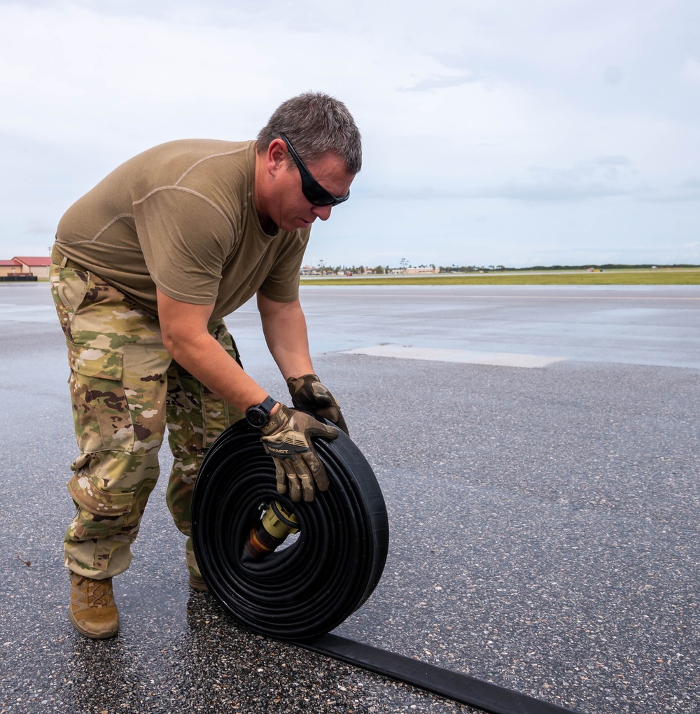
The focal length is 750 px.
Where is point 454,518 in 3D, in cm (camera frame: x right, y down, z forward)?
(49, 75, 346)

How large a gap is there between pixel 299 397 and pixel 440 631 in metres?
0.92

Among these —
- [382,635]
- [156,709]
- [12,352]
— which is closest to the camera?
[156,709]

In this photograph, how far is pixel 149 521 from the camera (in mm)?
3504

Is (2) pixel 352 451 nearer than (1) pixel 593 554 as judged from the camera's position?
Yes

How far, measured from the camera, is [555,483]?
3953mm

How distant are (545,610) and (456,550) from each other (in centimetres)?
57

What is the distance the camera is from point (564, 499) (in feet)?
12.2

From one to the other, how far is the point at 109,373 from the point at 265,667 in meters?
1.04

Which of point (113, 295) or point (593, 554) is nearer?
point (113, 295)

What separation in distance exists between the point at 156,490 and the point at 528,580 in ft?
6.73

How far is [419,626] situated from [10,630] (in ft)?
4.49

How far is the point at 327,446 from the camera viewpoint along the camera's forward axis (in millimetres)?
2260

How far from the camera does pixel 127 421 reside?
243cm

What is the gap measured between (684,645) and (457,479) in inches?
68.3

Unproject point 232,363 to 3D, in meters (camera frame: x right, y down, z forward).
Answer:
(-0.35, 0.02, 2.22)

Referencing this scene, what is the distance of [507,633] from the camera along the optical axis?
2.45m

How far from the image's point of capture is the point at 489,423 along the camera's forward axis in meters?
5.29

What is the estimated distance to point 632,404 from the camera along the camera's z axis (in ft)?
19.4

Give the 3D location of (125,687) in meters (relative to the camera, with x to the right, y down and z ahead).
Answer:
(-0.65, 0.96, 2.17)

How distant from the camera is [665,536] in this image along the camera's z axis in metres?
3.24

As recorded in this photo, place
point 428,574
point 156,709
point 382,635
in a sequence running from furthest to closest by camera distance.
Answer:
point 428,574 → point 382,635 → point 156,709
